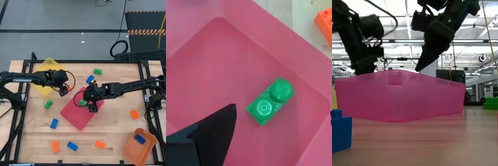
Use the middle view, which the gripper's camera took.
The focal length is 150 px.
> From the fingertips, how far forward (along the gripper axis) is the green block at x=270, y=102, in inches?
The green block at x=270, y=102 is 2.4 in ahead.
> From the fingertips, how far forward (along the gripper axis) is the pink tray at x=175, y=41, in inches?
The pink tray at x=175, y=41 is 4.7 in ahead.
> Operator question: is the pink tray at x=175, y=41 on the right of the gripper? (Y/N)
N.
